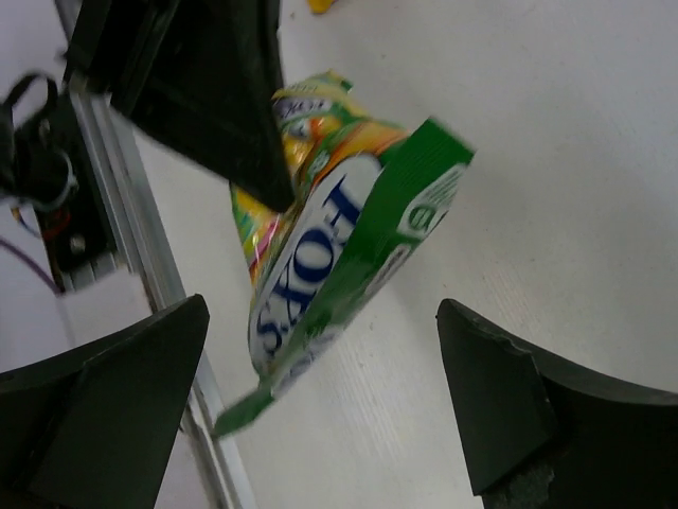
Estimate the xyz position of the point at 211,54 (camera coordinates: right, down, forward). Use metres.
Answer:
(-0.053, -0.085, 0.169)

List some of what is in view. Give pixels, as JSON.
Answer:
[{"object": "small yellow scrap", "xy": [322, 4]}]

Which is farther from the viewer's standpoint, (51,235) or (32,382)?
(51,235)

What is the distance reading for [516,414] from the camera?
0.282ft

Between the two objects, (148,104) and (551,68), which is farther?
(551,68)

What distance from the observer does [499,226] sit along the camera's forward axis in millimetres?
325

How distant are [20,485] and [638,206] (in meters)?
0.36

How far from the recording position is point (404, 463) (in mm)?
325

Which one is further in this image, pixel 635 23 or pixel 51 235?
pixel 51 235

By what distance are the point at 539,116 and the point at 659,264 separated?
140mm

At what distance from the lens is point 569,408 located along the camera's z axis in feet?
0.22

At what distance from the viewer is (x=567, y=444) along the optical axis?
0.219 feet

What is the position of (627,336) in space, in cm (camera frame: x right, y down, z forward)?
(20.4, 5.4, 29.1)

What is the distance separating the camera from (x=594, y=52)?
0.32 m

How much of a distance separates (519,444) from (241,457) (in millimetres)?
338

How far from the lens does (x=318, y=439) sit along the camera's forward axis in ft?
1.14

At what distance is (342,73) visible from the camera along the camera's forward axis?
379 millimetres

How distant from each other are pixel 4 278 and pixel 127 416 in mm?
516
